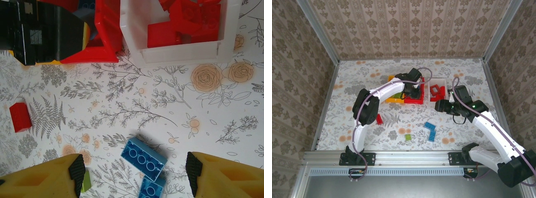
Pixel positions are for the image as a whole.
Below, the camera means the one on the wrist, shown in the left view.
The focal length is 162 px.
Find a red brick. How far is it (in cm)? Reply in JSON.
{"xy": [20, 116], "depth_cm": 36.6}
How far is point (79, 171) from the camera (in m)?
0.087
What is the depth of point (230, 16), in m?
0.149
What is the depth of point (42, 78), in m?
0.365
